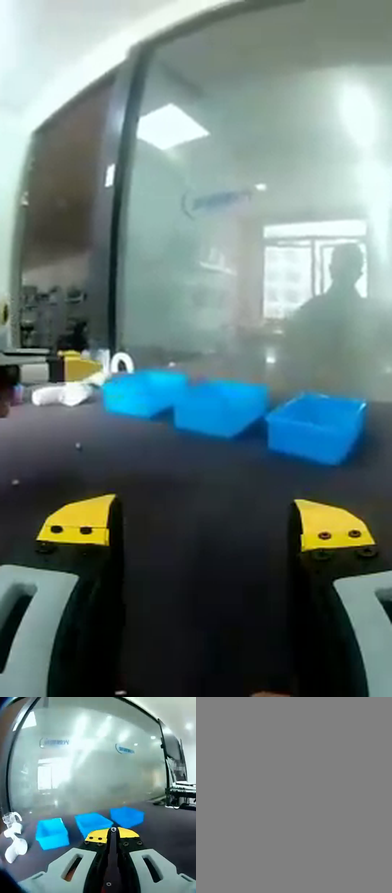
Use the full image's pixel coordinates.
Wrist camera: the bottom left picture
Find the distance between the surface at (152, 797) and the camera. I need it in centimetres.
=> 94.4 centimetres
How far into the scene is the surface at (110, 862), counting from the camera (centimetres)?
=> 17.3 centimetres
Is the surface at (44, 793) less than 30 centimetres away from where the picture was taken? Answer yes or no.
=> no
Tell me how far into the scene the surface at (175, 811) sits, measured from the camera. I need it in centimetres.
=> 38.2 centimetres
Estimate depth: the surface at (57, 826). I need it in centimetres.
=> 35.7 centimetres
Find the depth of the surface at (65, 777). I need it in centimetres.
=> 56.9 centimetres
